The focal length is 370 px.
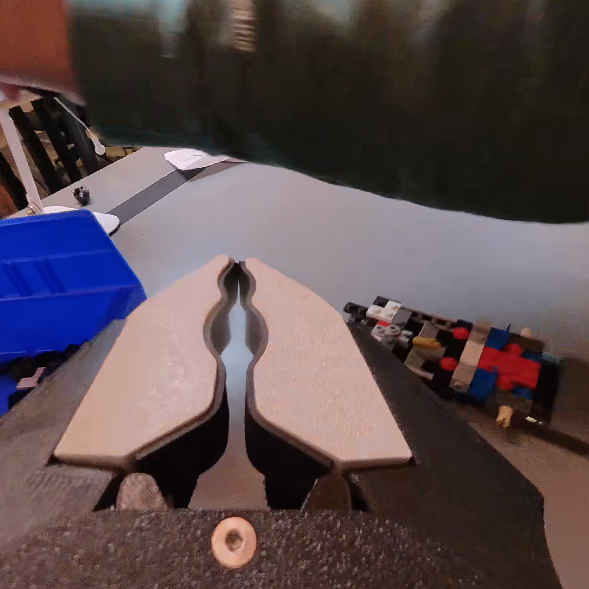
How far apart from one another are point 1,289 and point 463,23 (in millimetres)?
283

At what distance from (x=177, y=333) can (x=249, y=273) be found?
34 millimetres

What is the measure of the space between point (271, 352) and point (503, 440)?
0.506 feet

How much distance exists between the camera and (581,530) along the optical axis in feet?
0.529

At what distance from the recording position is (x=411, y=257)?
0.983ft

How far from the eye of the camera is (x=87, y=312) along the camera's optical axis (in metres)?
0.232

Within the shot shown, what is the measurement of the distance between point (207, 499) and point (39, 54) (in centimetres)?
21.9

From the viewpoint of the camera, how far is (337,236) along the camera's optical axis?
1.092 ft

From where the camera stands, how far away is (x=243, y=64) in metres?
0.149

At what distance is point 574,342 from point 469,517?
210mm

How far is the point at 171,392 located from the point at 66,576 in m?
0.033

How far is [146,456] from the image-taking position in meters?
0.060

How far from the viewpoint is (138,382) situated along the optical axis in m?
0.073

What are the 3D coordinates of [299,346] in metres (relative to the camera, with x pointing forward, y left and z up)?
(0.089, 0.000, -0.012)

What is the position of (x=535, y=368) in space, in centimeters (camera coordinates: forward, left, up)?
(20.1, -11.5, -3.6)

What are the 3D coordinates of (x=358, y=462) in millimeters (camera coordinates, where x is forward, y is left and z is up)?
(66, -10, -29)

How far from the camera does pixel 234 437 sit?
196 millimetres

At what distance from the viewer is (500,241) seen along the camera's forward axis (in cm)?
30.5
